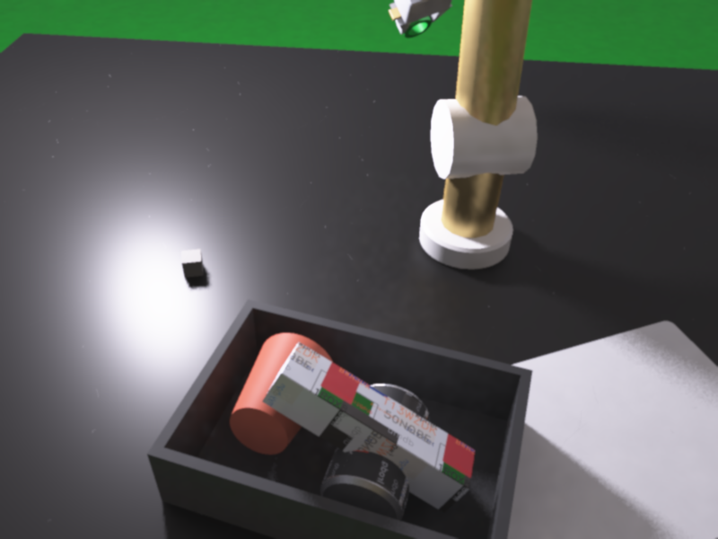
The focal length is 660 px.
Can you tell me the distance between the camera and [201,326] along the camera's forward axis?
0.771m

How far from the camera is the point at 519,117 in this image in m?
0.760

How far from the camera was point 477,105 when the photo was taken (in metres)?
0.745

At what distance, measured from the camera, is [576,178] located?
103.8 cm

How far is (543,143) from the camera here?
1118 mm

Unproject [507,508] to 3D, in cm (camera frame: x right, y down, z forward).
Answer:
(11.9, 19.1, 52.5)

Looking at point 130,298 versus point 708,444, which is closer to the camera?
point 708,444

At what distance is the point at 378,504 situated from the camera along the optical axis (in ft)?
1.798

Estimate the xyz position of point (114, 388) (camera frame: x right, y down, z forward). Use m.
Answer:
(-0.259, 0.126, 0.698)

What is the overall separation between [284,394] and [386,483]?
112 mm

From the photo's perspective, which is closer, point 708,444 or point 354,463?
point 354,463

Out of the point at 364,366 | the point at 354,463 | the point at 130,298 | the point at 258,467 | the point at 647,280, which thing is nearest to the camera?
the point at 354,463

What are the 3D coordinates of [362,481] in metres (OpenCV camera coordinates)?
(0.003, 0.174, 0.539)

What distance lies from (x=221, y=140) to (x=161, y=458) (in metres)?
0.661

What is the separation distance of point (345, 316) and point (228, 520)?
282 millimetres

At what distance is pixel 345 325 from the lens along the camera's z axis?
2.210 feet

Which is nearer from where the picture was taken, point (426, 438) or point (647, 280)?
point (426, 438)

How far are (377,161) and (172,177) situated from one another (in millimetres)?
320

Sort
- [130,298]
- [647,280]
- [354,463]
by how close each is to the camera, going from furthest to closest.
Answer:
[647,280]
[130,298]
[354,463]

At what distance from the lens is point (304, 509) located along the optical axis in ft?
1.740

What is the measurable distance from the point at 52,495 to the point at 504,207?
0.687m

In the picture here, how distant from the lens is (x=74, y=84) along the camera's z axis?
4.041ft

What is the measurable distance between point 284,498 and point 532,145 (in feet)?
1.584
